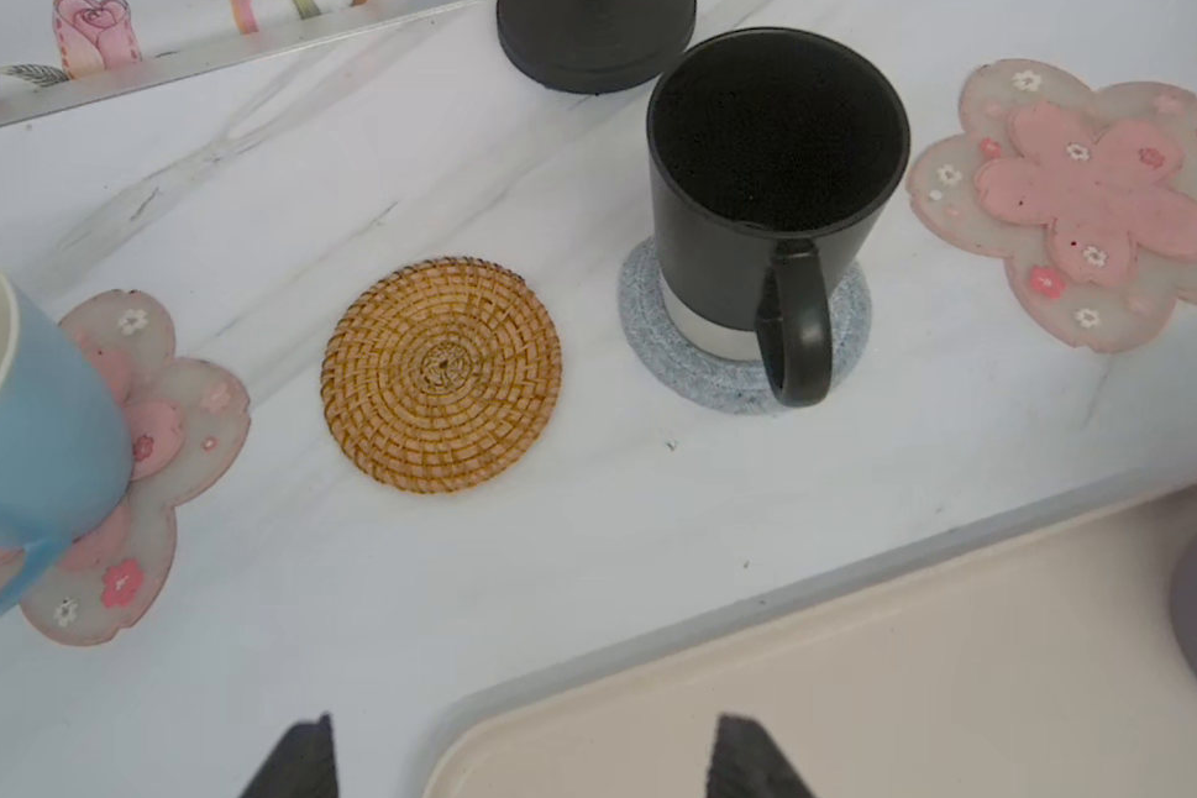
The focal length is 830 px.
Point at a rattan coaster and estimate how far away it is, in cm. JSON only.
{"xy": [441, 362], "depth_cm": 37.2}
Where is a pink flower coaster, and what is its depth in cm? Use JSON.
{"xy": [1075, 182], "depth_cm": 38.9}
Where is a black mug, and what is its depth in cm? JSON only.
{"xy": [778, 120], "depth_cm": 32.9}
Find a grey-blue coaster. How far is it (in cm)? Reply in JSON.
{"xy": [713, 383], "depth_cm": 35.4}
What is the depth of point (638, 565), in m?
0.325
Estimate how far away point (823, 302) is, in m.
0.267
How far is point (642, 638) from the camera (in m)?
0.312
